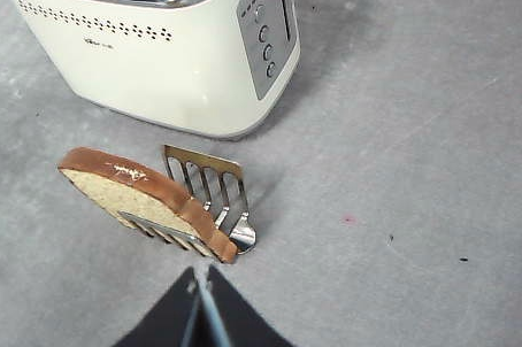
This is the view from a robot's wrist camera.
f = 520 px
> how much do we shift the wrist sideways to center the fingers on the toaster at (158, 6)
Report lengths in millimeters. Roughly is fine.
31 millimeters to the left
> Looking at the wrist feed, should the fingers be moved up or down to point at the toaster at (158, 6)?
up
> Question for the scene: gripper goes 700 millimeters ahead in its facing direction — is the toaster at (158, 6) still beyond it? Yes or no?
no
> The bread at (116, 182) sideways from the fingers: how far (millimeters)? Roughly is fine.
55 millimeters to the left
> Depth estimate for the bread at (116, 182), please. Report lengths in millimeters. Roughly is fine.
around 334 millimeters
